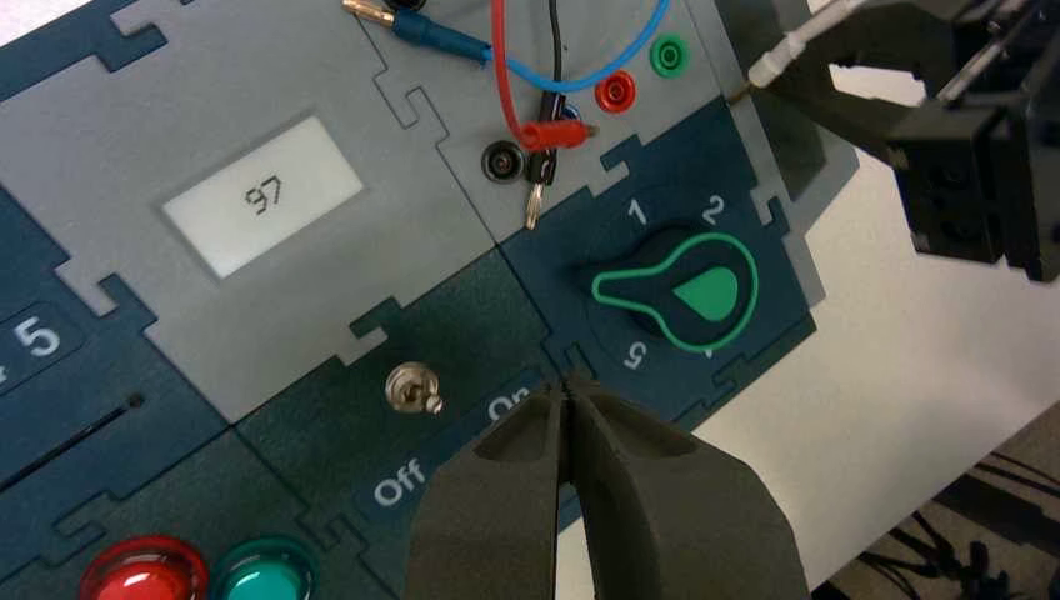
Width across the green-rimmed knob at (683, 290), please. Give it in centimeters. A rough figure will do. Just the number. 5
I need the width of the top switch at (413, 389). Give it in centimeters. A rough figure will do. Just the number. 2
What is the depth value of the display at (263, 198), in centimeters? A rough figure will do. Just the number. 16
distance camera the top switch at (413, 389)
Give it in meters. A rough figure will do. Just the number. 0.18
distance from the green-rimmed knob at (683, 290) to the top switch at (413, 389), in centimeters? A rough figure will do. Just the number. 10
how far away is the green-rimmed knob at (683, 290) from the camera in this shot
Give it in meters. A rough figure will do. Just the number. 0.18
